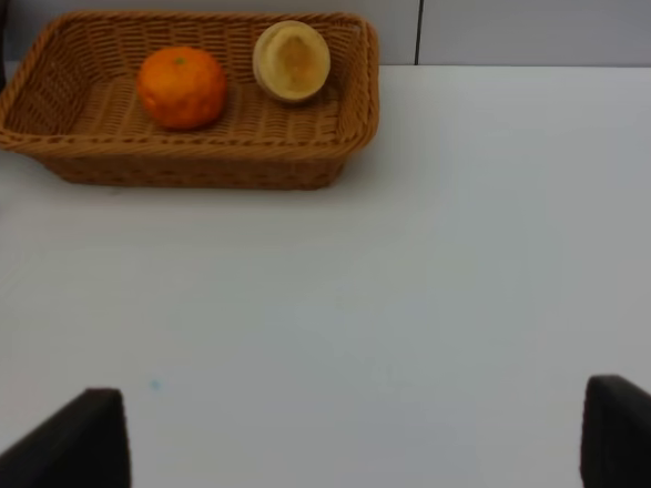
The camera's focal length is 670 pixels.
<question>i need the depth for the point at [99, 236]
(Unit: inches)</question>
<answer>21.8 inches or so.</answer>
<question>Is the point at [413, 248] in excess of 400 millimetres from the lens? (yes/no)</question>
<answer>yes</answer>
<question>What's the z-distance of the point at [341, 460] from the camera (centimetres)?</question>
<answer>It's roughly 41.6 centimetres from the lens.</answer>
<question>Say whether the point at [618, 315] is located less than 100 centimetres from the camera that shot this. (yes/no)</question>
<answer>yes</answer>
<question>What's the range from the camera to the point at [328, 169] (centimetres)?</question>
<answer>About 57.1 centimetres.</answer>
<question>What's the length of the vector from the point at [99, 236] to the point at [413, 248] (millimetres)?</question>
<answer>About 254 millimetres, straight-line.</answer>
